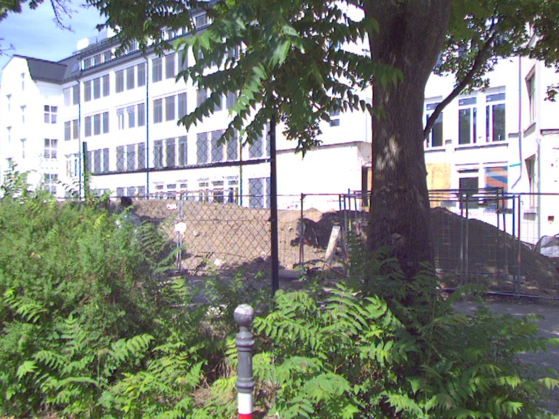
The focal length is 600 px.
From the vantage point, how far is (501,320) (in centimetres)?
948

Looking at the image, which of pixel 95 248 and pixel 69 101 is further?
pixel 69 101

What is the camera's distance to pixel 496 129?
4250 centimetres

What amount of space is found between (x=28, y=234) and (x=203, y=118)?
2317 millimetres

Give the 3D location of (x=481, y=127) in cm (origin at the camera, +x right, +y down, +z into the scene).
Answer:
(1169, -462, 3586)

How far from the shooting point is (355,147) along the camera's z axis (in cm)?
3748

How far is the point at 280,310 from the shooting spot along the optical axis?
974 centimetres

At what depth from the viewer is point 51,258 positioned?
4.71 m

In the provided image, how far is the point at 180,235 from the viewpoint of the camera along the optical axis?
17.9 m

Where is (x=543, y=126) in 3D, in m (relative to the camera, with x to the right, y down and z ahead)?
(12.11, -3.69, 28.63)

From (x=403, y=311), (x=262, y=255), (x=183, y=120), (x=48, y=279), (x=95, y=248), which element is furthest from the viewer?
(x=262, y=255)

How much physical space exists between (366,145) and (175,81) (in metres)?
35.2

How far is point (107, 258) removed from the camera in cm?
436

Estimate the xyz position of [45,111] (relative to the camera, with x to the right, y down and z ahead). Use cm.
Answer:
(-2764, -1113, 6852)

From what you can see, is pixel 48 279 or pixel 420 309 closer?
pixel 48 279

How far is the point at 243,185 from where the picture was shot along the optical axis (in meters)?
48.8

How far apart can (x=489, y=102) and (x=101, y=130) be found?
139 ft

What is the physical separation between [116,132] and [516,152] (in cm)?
4090

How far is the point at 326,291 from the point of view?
175 inches

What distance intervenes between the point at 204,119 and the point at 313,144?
0.81 m

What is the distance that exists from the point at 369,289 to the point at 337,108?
4.27 feet

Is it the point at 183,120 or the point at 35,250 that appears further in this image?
the point at 35,250

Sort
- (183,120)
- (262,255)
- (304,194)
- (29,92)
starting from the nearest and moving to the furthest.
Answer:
(183,120) → (304,194) → (262,255) → (29,92)
